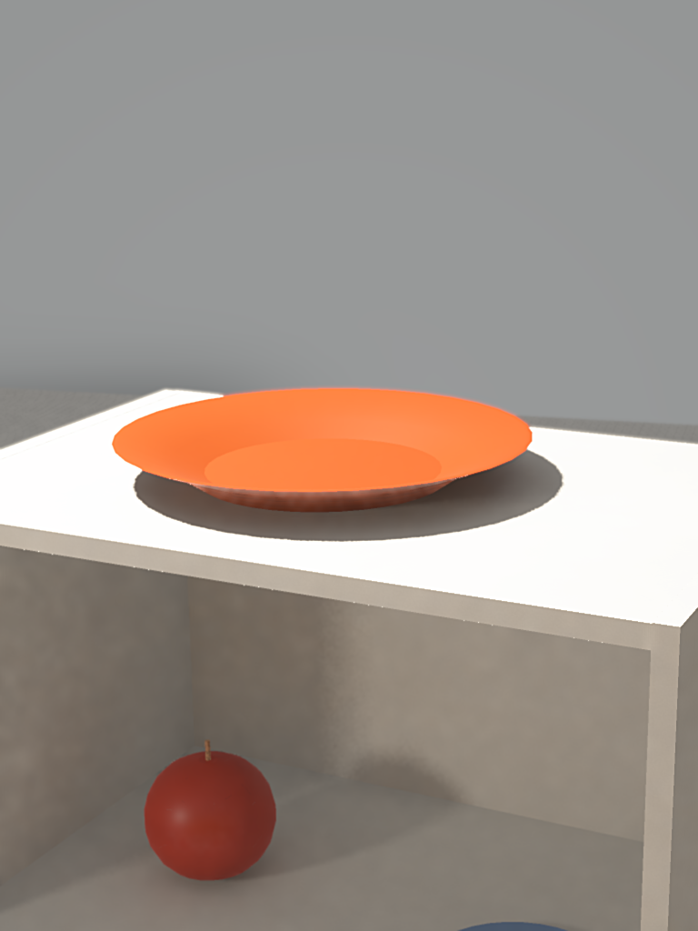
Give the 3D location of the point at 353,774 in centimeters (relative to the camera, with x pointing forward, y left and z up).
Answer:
(93.1, -0.3, -17.5)

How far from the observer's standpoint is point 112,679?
893mm

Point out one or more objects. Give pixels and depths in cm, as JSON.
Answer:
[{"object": "plate", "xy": [322, 445], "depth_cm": 78.8}]

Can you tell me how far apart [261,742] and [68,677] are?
0.482 feet

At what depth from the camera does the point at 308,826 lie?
34.59 inches

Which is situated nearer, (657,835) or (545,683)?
(657,835)

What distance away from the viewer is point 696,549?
2.101 ft

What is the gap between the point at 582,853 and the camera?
33.35 inches

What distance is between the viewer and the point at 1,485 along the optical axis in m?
0.742

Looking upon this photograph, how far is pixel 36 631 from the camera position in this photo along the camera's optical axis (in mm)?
827

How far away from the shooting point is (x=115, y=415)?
87.1 centimetres

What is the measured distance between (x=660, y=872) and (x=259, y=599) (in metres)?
0.389

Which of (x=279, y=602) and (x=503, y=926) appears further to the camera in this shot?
(x=279, y=602)

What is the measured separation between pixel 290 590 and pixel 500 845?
291 mm

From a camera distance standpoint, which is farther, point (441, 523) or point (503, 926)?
point (503, 926)

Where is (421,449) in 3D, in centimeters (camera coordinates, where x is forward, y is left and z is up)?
(77.8, -3.4, 0.8)

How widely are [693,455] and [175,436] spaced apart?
0.803ft

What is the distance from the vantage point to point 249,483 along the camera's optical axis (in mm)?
726
